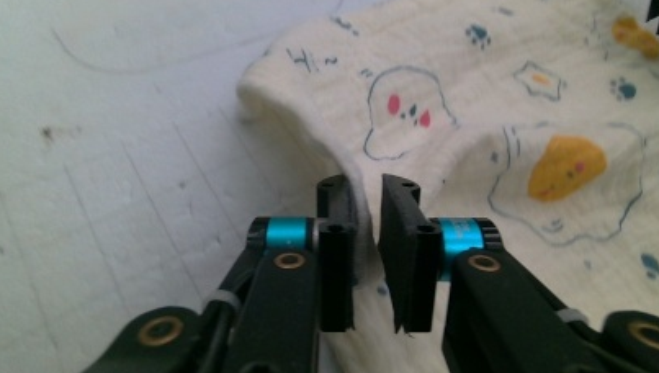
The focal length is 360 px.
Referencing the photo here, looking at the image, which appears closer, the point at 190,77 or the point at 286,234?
the point at 286,234

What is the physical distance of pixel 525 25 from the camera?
215 mm

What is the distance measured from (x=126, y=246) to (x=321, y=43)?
0.122 meters

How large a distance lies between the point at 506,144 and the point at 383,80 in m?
0.062

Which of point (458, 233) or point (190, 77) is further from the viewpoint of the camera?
point (190, 77)

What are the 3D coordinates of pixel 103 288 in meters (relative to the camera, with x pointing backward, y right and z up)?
(-0.108, -0.069, -0.031)

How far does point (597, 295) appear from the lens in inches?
5.21

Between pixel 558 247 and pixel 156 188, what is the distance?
0.518 feet

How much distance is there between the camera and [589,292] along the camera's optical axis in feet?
0.434

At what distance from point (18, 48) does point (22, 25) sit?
13mm

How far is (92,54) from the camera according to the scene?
0.486 ft

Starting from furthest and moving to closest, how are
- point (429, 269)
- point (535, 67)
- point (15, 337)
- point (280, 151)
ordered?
1. point (535, 67)
2. point (280, 151)
3. point (15, 337)
4. point (429, 269)

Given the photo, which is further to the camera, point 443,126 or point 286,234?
point 443,126

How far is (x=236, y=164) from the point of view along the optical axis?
0.451 ft

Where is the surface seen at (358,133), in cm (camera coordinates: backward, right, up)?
(-15.2, 1.3, 2.3)

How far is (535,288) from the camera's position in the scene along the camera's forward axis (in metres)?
0.062

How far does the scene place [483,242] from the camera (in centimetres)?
7.8

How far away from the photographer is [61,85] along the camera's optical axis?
138 millimetres

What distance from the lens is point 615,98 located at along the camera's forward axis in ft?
0.670

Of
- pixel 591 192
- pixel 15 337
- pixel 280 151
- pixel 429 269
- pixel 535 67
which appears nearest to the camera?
pixel 429 269

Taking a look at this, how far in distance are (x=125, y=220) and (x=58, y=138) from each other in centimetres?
4.2

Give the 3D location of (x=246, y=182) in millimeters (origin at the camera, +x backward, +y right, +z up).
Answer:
(-134, -32, 2)

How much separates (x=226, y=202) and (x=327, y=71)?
0.078 m
